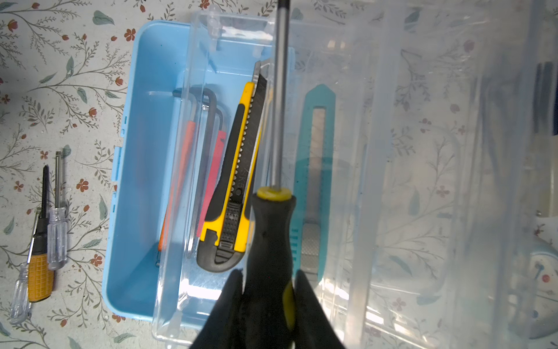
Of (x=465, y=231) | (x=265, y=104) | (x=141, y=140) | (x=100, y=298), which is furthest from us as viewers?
(x=100, y=298)

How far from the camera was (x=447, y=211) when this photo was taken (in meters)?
0.239

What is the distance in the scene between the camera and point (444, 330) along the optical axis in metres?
0.237

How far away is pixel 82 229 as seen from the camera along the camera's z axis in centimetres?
26.5

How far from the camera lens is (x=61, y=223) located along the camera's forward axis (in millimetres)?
261

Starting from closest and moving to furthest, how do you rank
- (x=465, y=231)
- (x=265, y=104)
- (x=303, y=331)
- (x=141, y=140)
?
1. (x=303, y=331)
2. (x=265, y=104)
3. (x=141, y=140)
4. (x=465, y=231)

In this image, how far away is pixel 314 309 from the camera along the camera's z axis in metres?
0.068

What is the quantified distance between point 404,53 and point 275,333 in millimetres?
309

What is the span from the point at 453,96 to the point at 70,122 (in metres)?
0.502

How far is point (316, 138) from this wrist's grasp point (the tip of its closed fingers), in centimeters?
10.3

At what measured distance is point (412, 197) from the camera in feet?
0.793

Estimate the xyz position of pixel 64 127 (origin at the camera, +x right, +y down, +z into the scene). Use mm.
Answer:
(-281, -55, 268)

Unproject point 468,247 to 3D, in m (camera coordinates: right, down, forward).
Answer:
(0.239, 0.087, 0.235)

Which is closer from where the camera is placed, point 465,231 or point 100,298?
point 465,231

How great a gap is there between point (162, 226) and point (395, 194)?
0.297m

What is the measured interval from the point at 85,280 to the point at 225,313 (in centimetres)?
32.0

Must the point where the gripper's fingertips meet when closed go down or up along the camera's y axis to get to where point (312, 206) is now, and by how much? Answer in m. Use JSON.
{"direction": "up", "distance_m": 0.024}

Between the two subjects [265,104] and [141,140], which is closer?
[265,104]

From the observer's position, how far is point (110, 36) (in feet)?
0.874

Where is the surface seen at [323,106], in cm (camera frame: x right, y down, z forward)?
(4.3, -4.7, 15.6)

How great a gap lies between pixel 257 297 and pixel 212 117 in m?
0.210

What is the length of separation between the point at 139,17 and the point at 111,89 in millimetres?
99

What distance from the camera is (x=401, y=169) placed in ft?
0.797

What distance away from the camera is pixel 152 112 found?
219 millimetres

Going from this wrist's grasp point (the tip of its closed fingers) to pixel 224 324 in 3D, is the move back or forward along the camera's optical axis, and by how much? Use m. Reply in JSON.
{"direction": "back", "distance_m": 0.032}

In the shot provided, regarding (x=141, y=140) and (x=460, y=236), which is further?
(x=460, y=236)

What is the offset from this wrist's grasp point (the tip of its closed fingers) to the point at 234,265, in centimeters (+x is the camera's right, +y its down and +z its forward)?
(-2.5, 1.7, 5.5)
